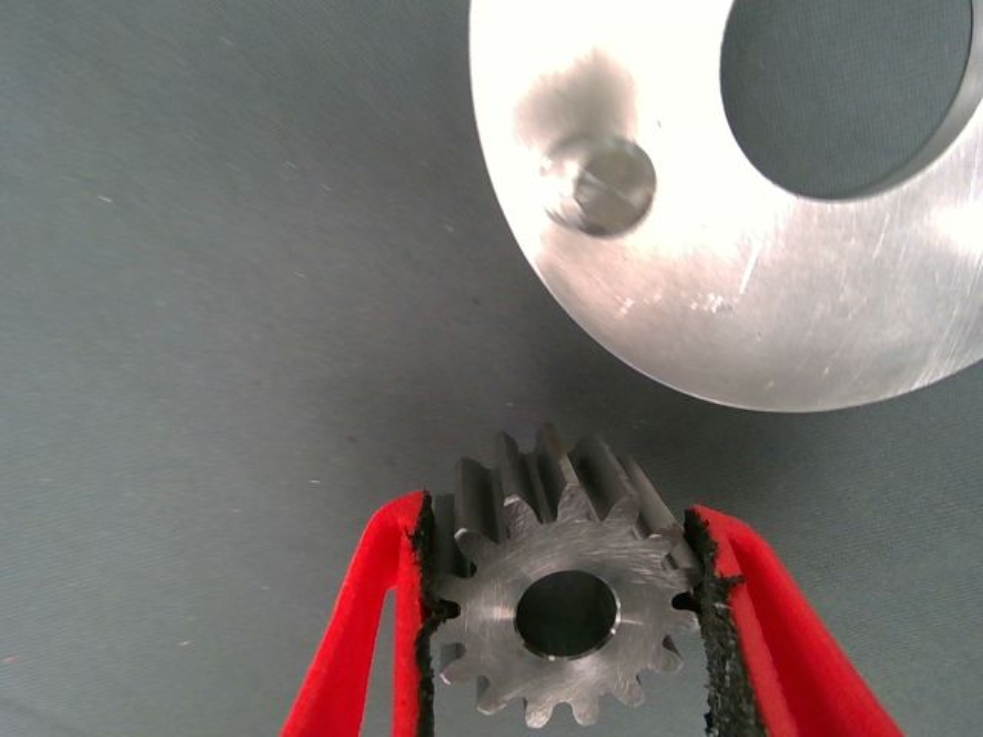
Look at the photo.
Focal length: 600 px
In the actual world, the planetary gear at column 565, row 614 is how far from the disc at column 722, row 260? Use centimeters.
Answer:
7.2 cm or so.
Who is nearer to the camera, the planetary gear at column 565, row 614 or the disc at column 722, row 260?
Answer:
The planetary gear, it seems.
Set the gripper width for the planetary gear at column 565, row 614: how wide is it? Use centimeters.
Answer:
I'd put it at 3.7 cm.
